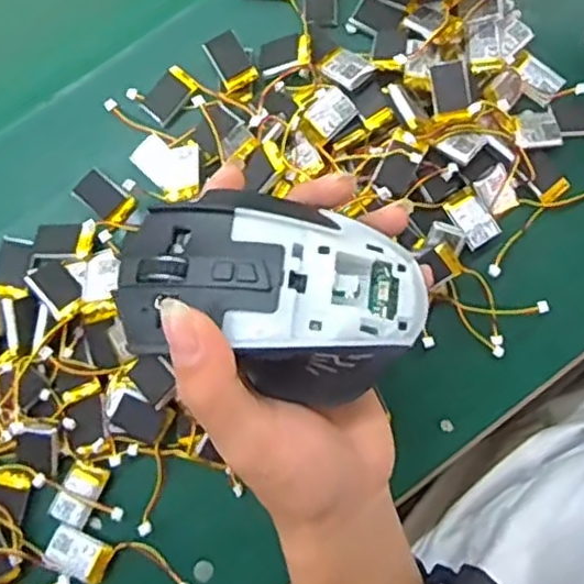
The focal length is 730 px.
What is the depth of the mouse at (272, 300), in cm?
27.5
